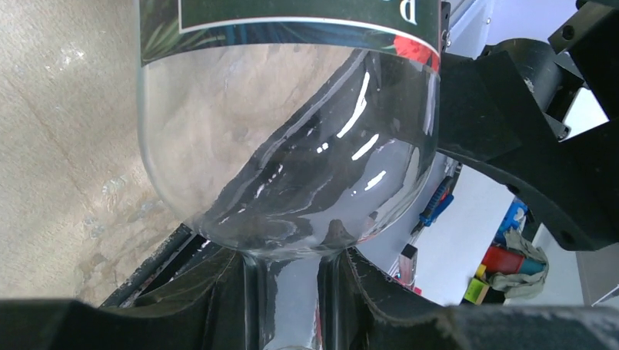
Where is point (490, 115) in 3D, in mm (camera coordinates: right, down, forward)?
(81, -27, 147)

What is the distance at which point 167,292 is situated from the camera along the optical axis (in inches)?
3.05

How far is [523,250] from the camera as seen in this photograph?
239.5 cm

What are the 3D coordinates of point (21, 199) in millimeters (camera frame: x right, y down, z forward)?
(-118, 10, 135)

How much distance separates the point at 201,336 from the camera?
0.221ft

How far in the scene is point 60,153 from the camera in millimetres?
139

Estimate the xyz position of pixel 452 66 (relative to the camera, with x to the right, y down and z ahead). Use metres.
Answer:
(0.066, -0.050, 0.151)

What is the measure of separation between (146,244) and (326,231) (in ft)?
0.493

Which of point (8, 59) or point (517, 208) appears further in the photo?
point (517, 208)

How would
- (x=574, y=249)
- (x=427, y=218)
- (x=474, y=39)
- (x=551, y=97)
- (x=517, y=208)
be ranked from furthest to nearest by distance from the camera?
(x=517, y=208) → (x=427, y=218) → (x=474, y=39) → (x=551, y=97) → (x=574, y=249)

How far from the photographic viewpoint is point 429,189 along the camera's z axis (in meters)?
0.678

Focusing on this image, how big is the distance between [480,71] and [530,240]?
2.895 meters

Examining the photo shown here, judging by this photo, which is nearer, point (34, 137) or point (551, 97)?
point (34, 137)

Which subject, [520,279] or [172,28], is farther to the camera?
[520,279]

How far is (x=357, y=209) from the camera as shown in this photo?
3.33 inches

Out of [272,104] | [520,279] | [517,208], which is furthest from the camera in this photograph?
[517,208]

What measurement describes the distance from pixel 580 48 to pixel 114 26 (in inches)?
7.54

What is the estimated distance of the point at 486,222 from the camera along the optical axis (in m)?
2.467

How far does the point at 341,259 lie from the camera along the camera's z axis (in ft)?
0.340

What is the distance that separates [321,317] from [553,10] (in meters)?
0.590

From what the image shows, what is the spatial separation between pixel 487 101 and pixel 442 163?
0.566m

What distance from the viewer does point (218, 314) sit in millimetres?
79

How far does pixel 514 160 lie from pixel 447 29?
320 millimetres
